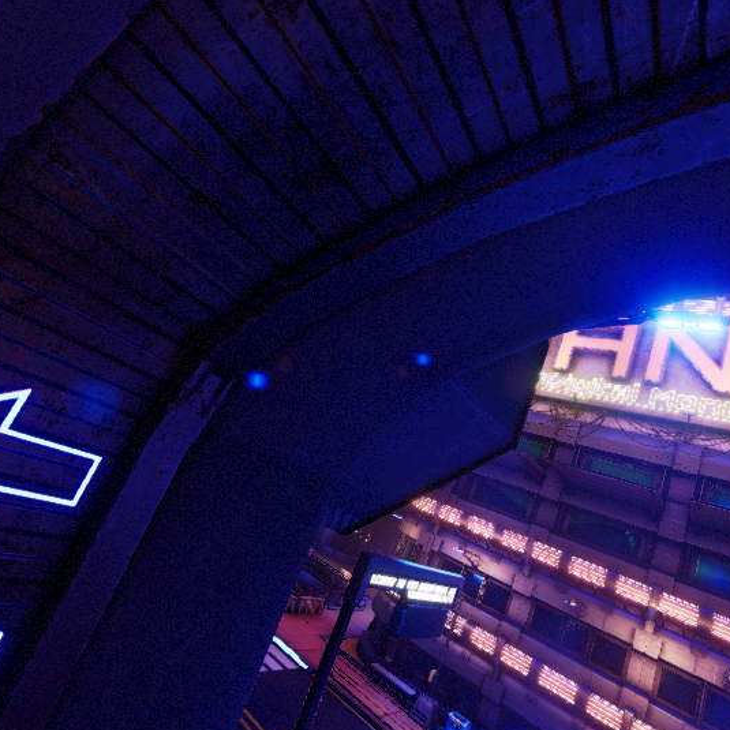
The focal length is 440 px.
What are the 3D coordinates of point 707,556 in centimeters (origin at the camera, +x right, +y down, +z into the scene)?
(1425, 798, 1861)

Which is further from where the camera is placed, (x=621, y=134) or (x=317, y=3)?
(x=621, y=134)

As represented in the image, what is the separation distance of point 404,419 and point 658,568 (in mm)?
18114

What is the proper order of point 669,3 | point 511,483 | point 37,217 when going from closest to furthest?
point 669,3 < point 37,217 < point 511,483

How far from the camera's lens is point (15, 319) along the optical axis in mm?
2927

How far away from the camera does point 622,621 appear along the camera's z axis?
1865cm

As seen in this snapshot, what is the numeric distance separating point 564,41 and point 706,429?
74.5 feet

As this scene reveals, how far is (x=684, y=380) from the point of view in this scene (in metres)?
20.5

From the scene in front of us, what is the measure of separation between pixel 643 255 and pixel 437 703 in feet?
75.3

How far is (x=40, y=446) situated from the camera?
3.20m

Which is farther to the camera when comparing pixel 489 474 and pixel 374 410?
pixel 489 474

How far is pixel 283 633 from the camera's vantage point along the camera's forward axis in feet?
74.8

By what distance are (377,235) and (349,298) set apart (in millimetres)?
600

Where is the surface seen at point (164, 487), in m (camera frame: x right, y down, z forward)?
(-1.76, 1.07, 3.75)

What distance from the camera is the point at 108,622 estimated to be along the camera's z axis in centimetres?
382

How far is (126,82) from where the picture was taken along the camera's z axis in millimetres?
2338

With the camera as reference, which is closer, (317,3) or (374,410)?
(317,3)

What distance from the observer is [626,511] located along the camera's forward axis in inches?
798

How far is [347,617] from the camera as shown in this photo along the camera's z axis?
8.69 meters

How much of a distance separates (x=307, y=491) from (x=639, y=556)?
20450mm

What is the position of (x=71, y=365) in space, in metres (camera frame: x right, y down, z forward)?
(-2.23, 0.00, 3.25)

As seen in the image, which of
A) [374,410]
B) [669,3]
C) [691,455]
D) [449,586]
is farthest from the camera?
[691,455]

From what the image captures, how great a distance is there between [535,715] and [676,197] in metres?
22.8
